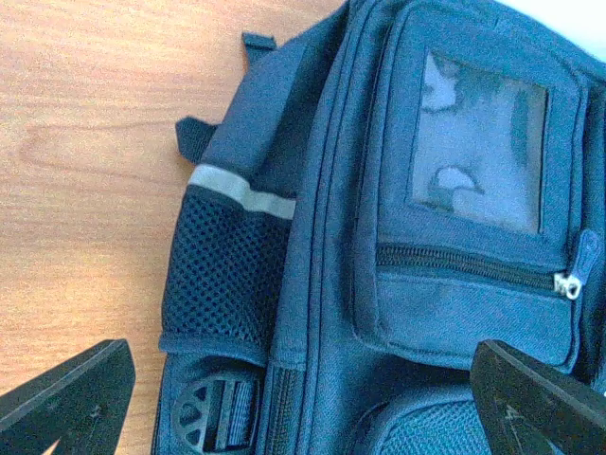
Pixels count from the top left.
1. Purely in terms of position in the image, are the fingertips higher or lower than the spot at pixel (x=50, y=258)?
lower
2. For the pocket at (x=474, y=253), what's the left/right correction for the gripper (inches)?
right 3.1 inches
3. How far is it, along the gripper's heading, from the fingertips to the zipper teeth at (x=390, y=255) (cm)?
6.4 centimetres
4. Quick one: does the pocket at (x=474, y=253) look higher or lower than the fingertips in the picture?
higher
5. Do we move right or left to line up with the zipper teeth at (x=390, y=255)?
right
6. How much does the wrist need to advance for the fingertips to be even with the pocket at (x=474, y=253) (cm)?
7.6 centimetres
